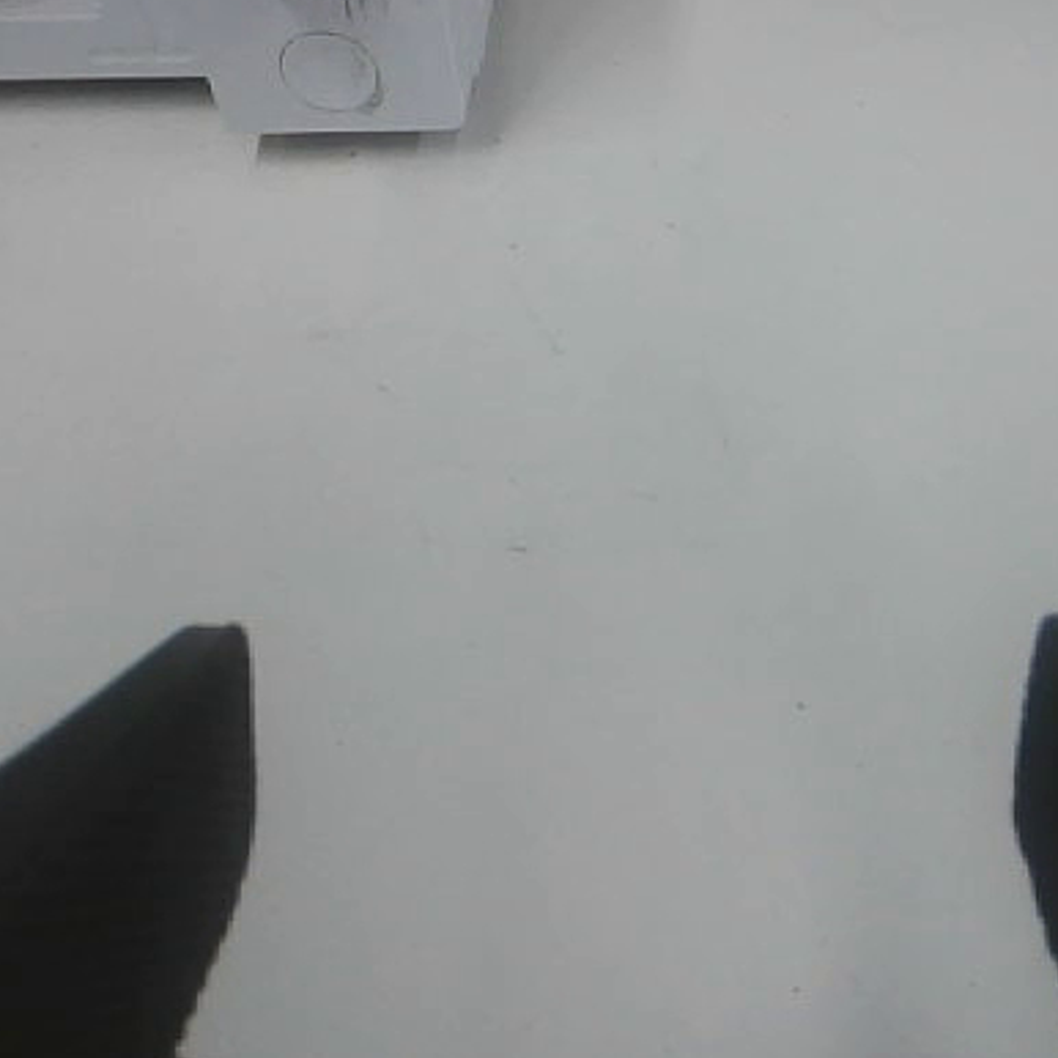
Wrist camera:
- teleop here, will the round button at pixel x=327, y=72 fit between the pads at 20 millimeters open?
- No.
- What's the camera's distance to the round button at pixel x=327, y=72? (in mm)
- 499 millimeters, roughly.
